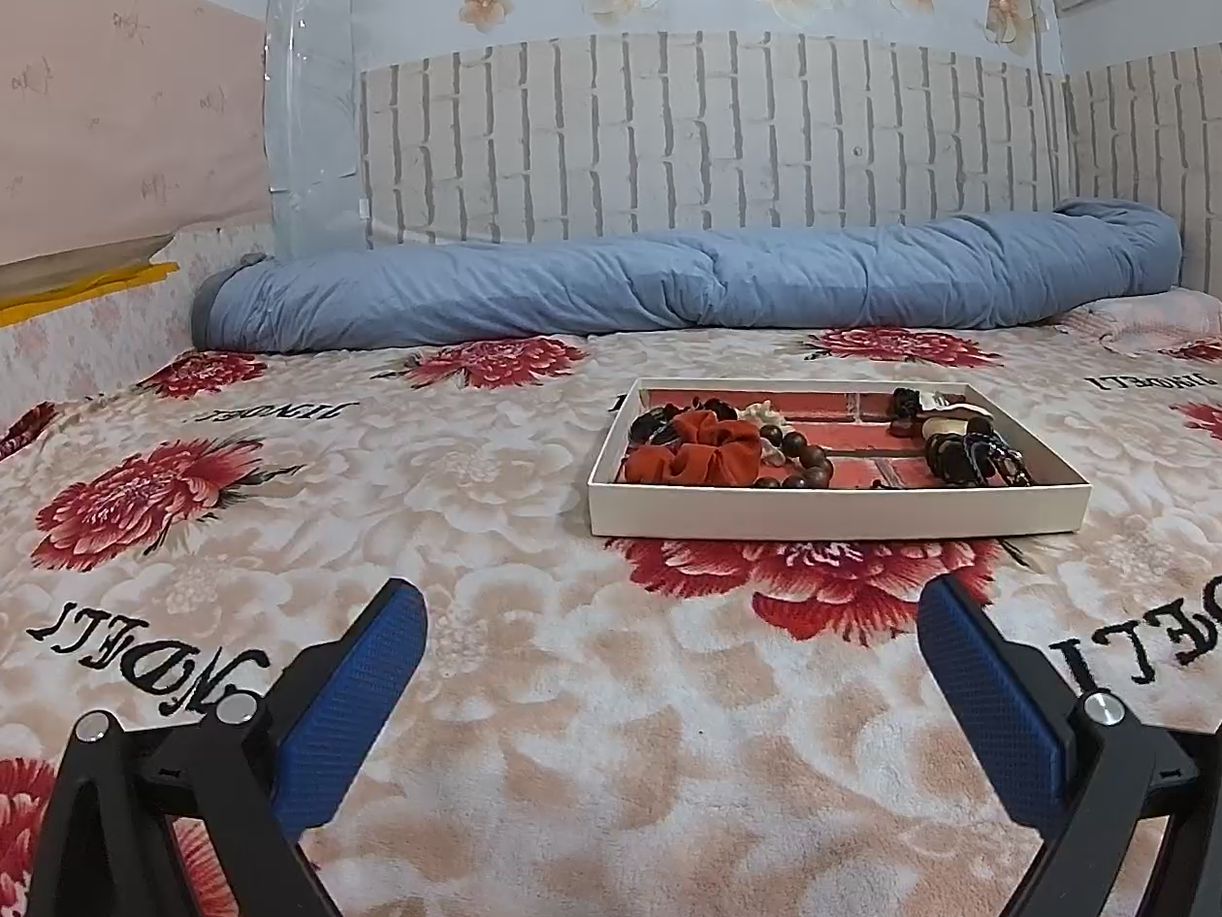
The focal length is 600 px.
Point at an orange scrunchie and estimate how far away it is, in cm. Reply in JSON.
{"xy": [719, 451], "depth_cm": 37.6}
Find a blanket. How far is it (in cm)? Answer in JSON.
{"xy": [670, 798], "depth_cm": 18.1}
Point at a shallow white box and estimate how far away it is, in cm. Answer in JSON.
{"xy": [1053, 504], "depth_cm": 32.6}
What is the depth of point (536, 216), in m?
1.304
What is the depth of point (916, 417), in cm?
52.7
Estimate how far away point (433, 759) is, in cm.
19.1
